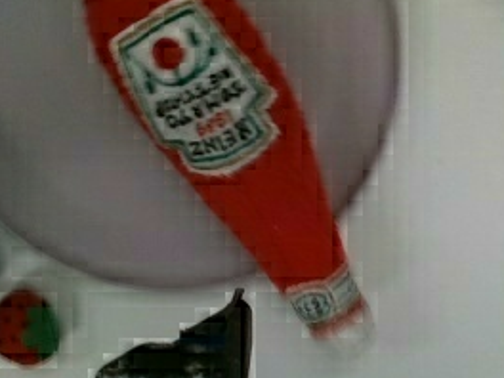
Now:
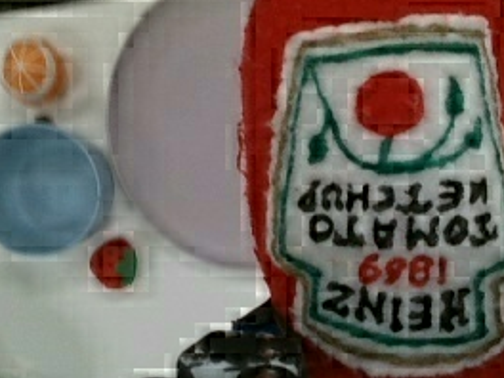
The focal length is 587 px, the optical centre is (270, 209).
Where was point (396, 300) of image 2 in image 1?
moved
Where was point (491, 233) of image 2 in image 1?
moved
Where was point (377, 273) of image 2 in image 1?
moved
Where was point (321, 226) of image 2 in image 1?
moved
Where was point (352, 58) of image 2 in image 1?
moved
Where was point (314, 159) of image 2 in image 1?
moved
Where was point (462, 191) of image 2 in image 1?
moved
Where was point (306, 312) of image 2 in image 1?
moved
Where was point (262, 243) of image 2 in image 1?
moved
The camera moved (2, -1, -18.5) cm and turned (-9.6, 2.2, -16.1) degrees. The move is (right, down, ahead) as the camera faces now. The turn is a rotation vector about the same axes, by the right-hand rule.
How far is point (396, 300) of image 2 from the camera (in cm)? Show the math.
Same point in image 1: it moved, so can't triangulate
Depth by eye ≈ 13.0 cm
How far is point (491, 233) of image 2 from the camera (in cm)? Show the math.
Same point in image 1: it moved, so can't triangulate
Depth by eye ≈ 13.0 cm
